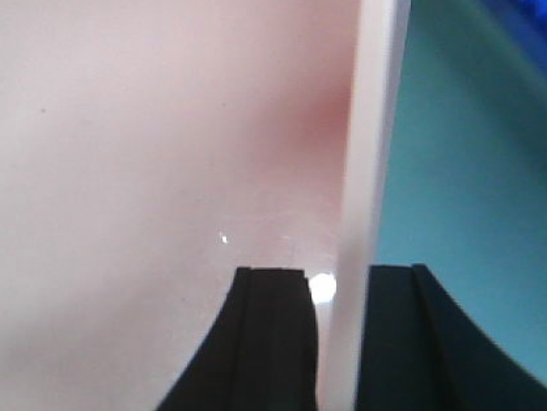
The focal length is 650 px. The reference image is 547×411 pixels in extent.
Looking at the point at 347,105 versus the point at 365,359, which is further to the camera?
the point at 347,105

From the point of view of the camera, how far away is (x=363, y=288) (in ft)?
0.312

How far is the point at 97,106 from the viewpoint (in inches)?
8.28

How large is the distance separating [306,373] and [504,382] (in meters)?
0.023

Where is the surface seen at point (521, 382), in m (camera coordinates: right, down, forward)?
(0.029, 0.020, 0.076)

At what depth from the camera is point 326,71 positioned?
19.7 centimetres

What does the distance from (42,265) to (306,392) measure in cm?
15.9

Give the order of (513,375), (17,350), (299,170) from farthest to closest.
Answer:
(17,350)
(299,170)
(513,375)

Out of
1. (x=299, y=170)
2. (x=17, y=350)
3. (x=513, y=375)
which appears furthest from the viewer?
(x=17, y=350)

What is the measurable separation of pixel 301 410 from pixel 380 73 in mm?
59

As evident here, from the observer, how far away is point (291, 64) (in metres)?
0.199

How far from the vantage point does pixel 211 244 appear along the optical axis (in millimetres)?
208

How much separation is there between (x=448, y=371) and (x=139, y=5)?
0.163 metres

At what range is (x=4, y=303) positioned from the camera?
8.75 inches

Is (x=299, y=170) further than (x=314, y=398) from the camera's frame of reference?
Yes

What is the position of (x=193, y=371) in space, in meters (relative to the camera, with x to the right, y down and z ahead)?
(-0.010, 0.020, 0.083)

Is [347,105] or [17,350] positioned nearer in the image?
[347,105]

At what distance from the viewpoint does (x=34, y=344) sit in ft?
0.726

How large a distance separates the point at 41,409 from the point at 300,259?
0.315 feet

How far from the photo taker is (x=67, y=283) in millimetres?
218

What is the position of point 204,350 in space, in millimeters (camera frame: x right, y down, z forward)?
(-9, 19, 88)

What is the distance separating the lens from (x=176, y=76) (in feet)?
0.673

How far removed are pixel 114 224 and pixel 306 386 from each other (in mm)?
144
